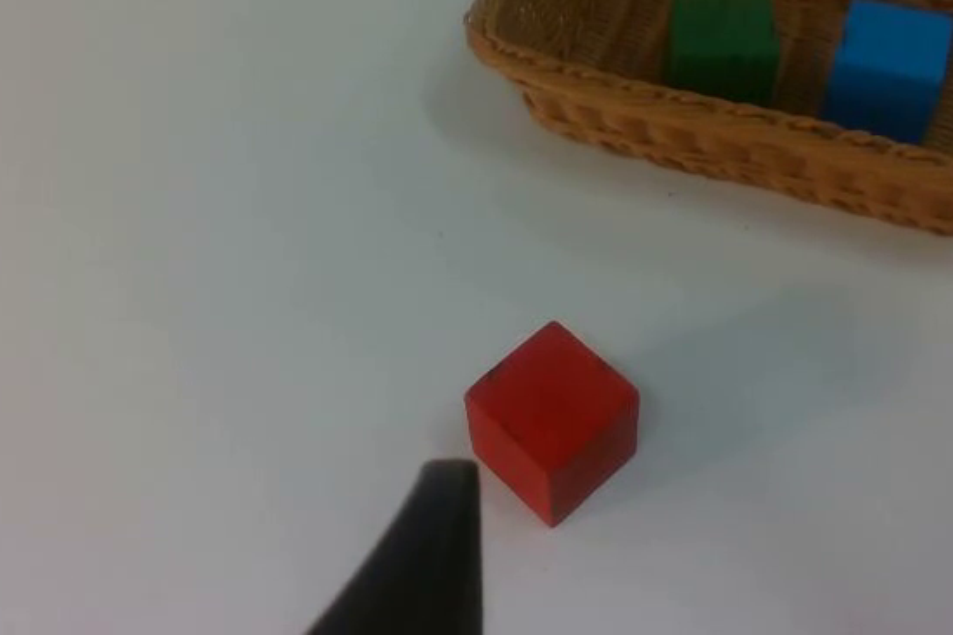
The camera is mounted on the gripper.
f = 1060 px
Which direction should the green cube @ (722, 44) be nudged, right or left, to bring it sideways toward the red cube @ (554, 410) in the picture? Left.
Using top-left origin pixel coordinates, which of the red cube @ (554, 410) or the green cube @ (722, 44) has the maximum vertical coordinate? The red cube.
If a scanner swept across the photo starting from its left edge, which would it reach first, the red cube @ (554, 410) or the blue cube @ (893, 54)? The red cube.
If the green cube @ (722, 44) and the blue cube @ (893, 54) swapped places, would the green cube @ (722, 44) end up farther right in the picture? Yes.
